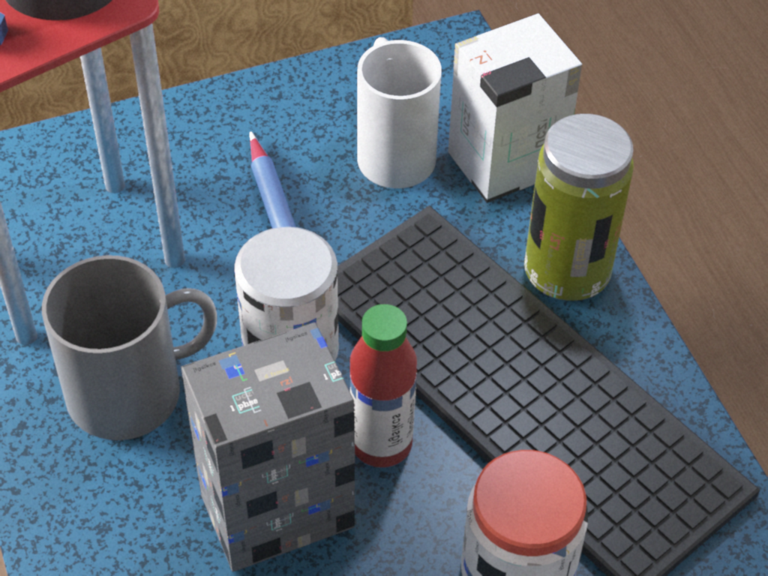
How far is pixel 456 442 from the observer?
115.9 centimetres

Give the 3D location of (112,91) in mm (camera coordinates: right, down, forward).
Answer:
(-283, -204, 1615)

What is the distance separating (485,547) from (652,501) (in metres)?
0.161

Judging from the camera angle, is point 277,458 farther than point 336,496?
No

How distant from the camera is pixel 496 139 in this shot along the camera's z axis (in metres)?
1.244

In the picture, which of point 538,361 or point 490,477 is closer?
point 490,477

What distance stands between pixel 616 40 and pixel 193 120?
142.7 cm

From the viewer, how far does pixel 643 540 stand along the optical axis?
3.589 ft

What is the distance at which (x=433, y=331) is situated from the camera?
3.937 feet

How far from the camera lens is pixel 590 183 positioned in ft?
3.703

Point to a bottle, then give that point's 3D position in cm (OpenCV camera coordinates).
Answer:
(383,388), at (0.0, 6.9, 106.3)

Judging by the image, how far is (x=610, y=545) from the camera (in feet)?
3.569

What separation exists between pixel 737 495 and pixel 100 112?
571 mm

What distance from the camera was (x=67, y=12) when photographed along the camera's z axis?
1.035 m

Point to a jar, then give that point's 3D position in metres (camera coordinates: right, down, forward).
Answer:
(525, 517), at (0.091, 0.149, 1.003)

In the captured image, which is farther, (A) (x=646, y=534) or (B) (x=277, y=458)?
(A) (x=646, y=534)

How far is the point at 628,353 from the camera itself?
1.211m

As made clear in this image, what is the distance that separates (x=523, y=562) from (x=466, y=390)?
0.194m

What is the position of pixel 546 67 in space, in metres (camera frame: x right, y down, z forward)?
(0.128, -0.174, 1.223)
